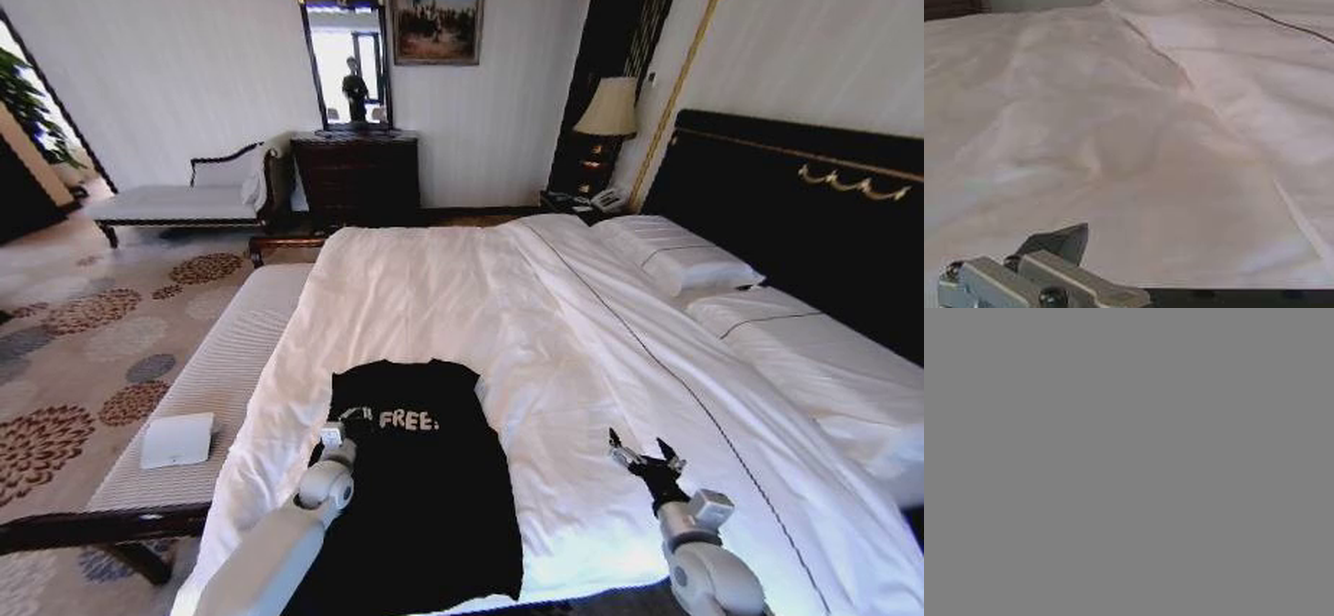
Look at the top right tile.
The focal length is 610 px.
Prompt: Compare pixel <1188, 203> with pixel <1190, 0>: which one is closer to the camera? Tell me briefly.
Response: Of pixel <1190, 0> and pixel <1188, 203>, the one nearer the lens is pixel <1188, 203>.

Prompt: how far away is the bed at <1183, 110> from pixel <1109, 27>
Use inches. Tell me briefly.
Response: distance from pixel <1109, 27> to the bed at <1183, 110> is roughly 18.4 inches

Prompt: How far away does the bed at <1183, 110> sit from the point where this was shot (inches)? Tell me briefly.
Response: The distance from the camera to the bed at <1183, 110> is 31.3 inches.

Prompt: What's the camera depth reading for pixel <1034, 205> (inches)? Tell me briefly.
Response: Seen from the camera, pixel <1034, 205> lies at a depth of 22.0 inches.

